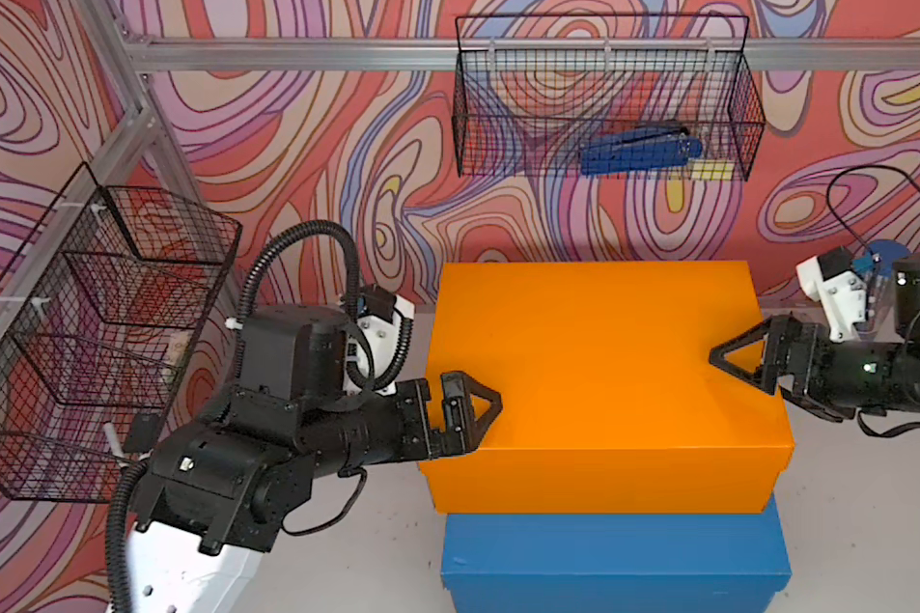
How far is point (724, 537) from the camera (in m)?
0.700
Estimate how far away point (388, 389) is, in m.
0.562
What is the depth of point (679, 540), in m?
0.702
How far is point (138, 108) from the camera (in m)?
0.934
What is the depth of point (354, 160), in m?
1.053
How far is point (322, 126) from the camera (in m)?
1.010
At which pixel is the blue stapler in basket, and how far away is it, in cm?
(676, 148), 87.9 cm
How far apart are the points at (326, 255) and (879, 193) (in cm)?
89.6
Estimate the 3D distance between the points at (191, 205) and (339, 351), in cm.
49.7
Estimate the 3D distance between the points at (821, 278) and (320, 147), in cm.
74.7
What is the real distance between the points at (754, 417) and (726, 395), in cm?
3.2
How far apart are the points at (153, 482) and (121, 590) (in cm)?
6.3
